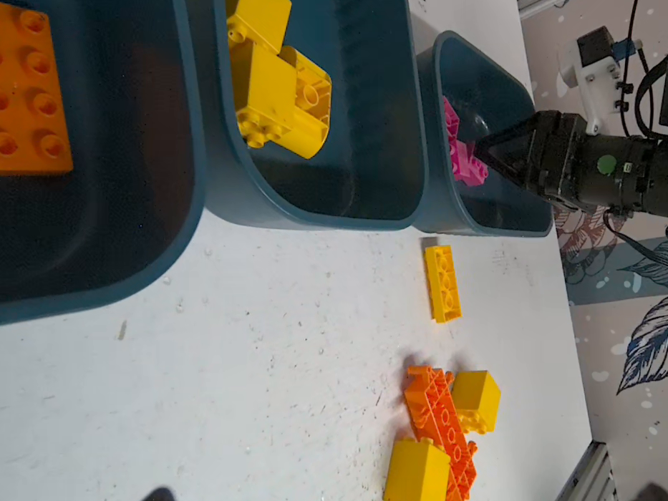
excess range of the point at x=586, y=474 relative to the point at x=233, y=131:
45.3 cm.
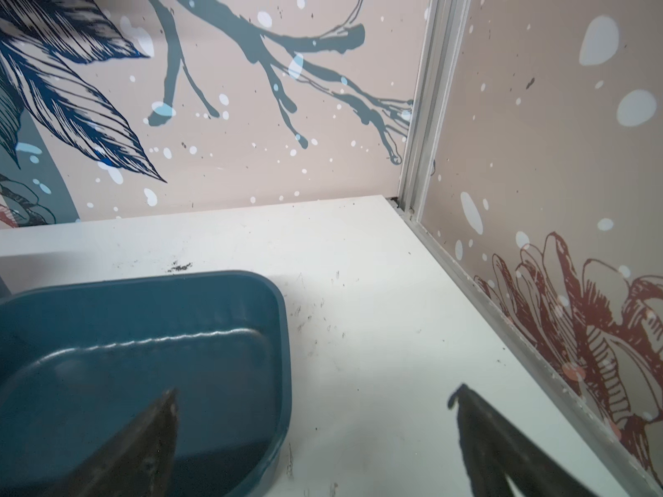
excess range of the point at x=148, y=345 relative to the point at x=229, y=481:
7.2 cm.
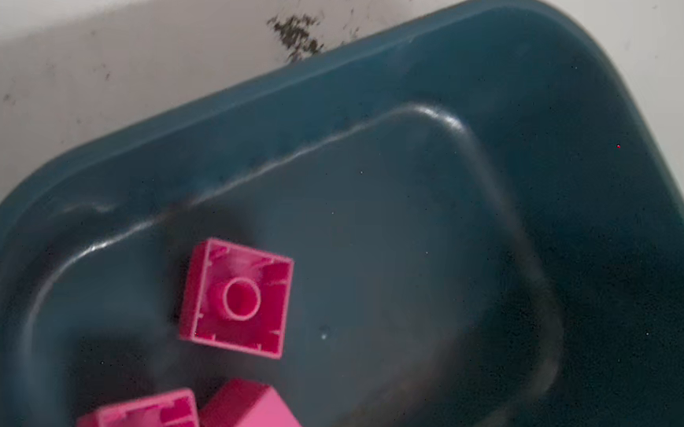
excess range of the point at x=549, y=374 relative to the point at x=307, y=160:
4.3 cm.
